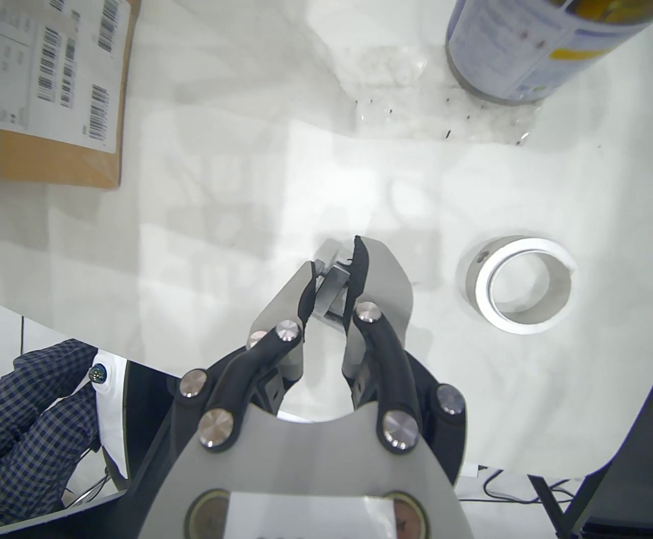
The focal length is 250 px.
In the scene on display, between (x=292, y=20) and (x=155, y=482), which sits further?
(x=155, y=482)

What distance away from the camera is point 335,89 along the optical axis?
0.130 m

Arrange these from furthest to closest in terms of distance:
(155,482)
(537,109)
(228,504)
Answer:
(155,482) → (537,109) → (228,504)

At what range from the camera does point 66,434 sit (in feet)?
1.628

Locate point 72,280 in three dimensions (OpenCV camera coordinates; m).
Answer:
(-0.214, 0.019, 0.199)

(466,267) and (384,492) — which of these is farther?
(466,267)

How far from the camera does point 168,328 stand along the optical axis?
0.183 meters

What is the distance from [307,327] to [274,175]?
98mm

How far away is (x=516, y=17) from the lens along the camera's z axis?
6.8 cm

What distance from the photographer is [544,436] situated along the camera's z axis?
134 millimetres

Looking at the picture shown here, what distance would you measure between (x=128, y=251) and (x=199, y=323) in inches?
3.06

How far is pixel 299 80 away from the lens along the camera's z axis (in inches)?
5.26

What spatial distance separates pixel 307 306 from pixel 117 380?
25.31 inches

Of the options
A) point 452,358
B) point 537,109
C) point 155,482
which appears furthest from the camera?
point 155,482

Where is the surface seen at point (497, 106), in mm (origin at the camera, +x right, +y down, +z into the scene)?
(89, -76, 114)

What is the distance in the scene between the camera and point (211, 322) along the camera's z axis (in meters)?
0.174

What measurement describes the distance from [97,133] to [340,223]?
166 mm

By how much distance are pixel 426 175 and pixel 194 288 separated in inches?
6.54

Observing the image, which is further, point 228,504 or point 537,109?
point 537,109

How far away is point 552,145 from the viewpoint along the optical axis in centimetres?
11.1

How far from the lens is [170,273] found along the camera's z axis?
0.175 metres

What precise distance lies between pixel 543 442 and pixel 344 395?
0.129 metres

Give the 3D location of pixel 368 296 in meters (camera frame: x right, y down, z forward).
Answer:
(0.019, 0.014, 0.094)
